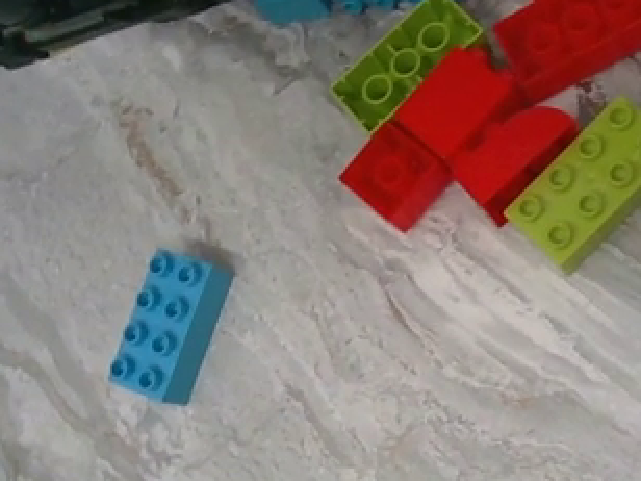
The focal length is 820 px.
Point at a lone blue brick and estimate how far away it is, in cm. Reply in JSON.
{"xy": [171, 325], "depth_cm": 35.5}
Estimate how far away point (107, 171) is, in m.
0.411
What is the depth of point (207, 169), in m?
0.390
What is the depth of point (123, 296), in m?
0.390
